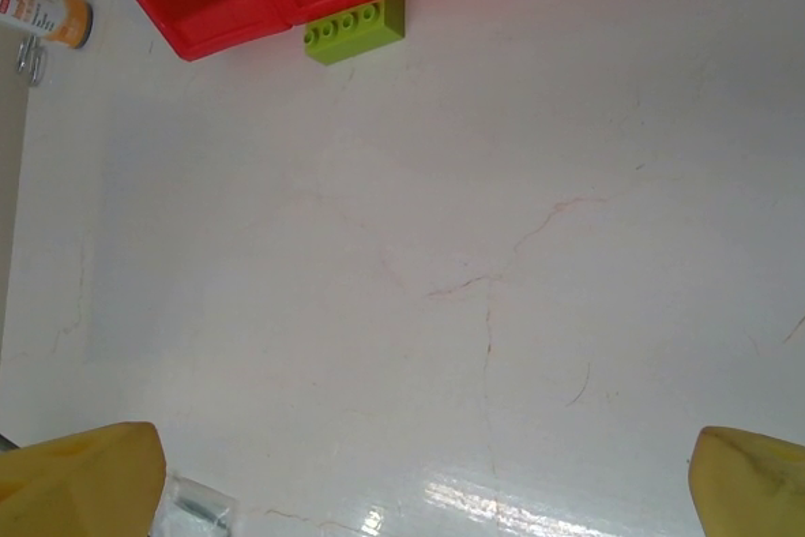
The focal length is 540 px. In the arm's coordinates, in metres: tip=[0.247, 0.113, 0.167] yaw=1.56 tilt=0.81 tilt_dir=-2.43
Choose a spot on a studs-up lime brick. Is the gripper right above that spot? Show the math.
Studs-up lime brick: at (372, 26)
Going straight down, the gripper lands at: (640, 374)
Offset right in the picture: about -0.130 m
Offset up in the picture: about 0.184 m
Picture right, in the arm's axes = (cos(yaw), sin(yaw)) = (cos(1.56), sin(1.56)) = (0.011, 1.000)
Picture up, in the arm's axes = (-sin(yaw), cos(yaw)) = (-1.000, 0.011)
Move = offset right * picture right + offset up * picture up = -0.130 * (0.011, 1.000) + 0.184 * (-1.000, 0.011) = (-0.185, -0.128) m
New position = tip + move = (0.247, 0.113) + (-0.185, -0.128) = (0.062, -0.015) m
Length of the move = sqrt((-0.185)^2 + (-0.128)^2) = 0.225 m
Lined up (within 0.02 m)? 0.225 >= 0.02, so no
